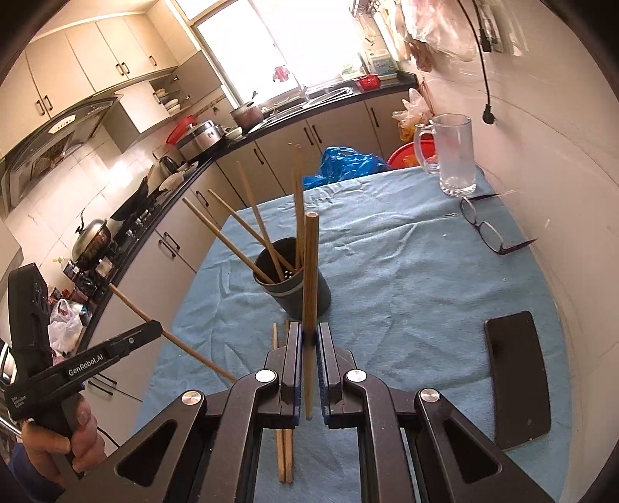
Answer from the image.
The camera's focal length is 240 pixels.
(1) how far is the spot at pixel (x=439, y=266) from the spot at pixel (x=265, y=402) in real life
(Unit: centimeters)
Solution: 32.2
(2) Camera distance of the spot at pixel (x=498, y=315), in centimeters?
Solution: 22.2
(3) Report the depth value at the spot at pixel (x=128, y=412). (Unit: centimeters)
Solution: 67.9
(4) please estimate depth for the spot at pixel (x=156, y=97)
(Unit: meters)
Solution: 1.184
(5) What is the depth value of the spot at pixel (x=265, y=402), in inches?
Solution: 2.7
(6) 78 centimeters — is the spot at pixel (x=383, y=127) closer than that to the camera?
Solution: Nope.
